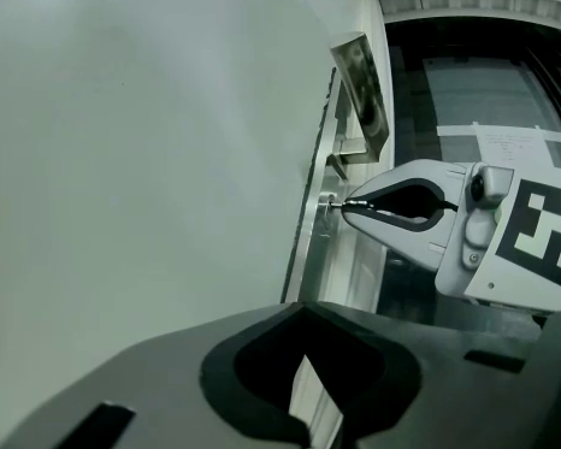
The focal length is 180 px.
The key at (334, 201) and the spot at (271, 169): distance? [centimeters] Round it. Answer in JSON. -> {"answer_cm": 9}
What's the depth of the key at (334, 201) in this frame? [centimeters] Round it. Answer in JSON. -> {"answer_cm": 19}
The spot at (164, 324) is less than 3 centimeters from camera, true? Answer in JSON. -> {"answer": false}
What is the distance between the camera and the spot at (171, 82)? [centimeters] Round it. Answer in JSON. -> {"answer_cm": 7}
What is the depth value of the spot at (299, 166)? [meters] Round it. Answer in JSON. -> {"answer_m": 0.17}
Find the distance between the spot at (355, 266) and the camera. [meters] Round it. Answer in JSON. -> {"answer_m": 0.23}
